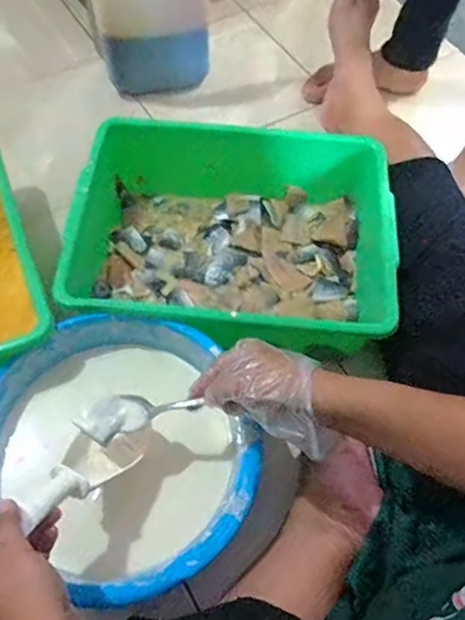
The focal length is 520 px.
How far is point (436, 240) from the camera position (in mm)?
625

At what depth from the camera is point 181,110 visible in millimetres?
957

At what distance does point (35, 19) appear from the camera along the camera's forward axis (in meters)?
1.05

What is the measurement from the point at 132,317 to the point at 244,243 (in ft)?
0.75

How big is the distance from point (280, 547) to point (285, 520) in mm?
28

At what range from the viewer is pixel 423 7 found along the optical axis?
890mm

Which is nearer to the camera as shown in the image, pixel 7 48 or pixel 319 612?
pixel 319 612

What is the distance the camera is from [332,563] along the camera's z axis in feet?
1.59

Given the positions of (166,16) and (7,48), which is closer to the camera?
(166,16)

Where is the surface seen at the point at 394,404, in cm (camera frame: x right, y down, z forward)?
(12.8, 7.6, 40.9)

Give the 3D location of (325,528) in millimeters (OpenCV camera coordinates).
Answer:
(95, 223, 516)

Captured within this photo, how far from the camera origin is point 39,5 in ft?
3.50

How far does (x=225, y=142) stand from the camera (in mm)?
732

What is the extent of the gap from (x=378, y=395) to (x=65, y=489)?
0.27 meters

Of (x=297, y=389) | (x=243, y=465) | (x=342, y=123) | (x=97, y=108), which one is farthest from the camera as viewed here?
(x=97, y=108)

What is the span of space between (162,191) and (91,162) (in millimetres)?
137

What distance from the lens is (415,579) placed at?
43.9 cm

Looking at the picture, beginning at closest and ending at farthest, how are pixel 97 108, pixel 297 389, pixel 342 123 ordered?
pixel 297 389 → pixel 342 123 → pixel 97 108

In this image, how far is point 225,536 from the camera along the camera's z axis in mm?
464

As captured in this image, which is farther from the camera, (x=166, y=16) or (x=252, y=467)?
(x=166, y=16)

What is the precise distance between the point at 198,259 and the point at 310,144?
8.42 inches

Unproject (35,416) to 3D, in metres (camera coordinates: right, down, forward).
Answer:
(-0.247, 0.134, 0.644)

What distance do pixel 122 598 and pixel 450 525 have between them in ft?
0.98
